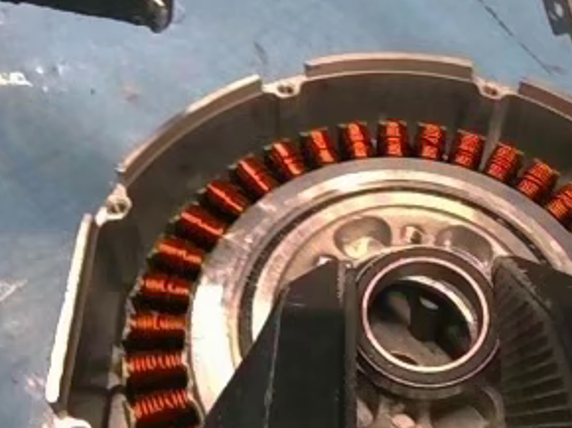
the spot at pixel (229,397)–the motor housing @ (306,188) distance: 5 cm
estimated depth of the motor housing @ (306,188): 12 cm
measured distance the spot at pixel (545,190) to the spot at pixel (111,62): 10 cm
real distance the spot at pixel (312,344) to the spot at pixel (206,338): 4 cm
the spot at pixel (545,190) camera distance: 12 cm
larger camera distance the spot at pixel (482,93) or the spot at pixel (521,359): the spot at pixel (482,93)
